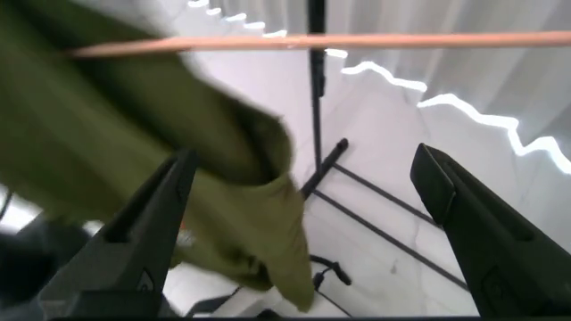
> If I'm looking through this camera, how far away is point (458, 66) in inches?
approximately 45.1in
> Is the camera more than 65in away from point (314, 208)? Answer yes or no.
no
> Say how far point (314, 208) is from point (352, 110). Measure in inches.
approximately 20.6in
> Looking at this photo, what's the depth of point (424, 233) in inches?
approximately 40.3in
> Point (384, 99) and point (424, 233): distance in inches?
approximately 25.3in
